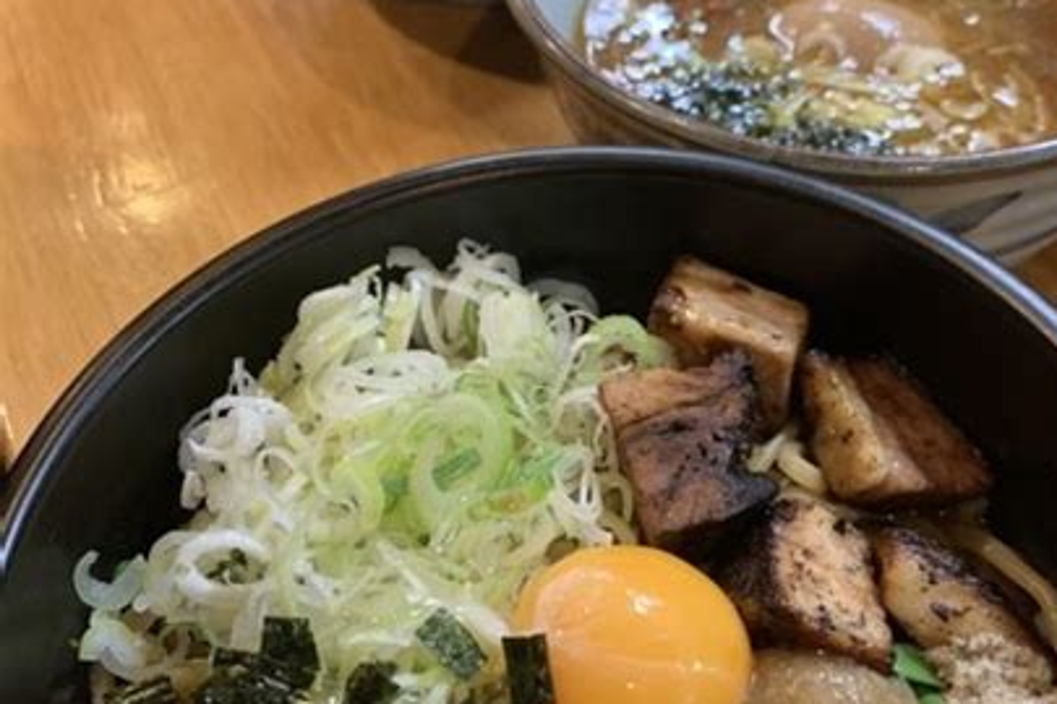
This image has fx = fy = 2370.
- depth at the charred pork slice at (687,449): 38.2 centimeters
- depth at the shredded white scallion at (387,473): 38.2 centimeters
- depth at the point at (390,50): 54.2 centimeters
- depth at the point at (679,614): 36.5 centimeters
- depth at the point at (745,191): 39.6 centimeters
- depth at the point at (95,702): 36.6 centimeters
